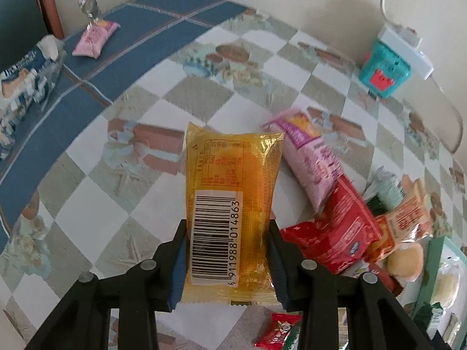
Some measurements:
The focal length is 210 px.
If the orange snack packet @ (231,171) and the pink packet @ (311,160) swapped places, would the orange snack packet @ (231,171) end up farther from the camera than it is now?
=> yes
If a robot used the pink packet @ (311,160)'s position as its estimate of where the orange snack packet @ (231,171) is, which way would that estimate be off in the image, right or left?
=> right
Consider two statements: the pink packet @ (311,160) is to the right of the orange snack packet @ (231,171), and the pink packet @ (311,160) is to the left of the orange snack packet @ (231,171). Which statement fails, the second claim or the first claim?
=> the second claim
